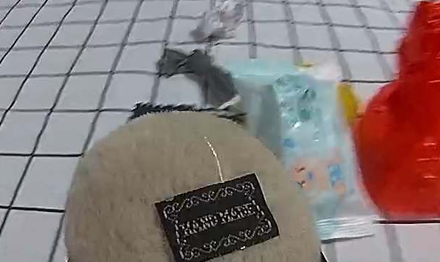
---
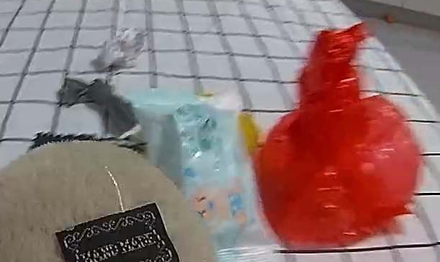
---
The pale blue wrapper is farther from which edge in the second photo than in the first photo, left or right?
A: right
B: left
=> A
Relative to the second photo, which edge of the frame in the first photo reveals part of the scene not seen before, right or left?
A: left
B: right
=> A
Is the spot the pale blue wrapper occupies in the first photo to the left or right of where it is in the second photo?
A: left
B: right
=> B
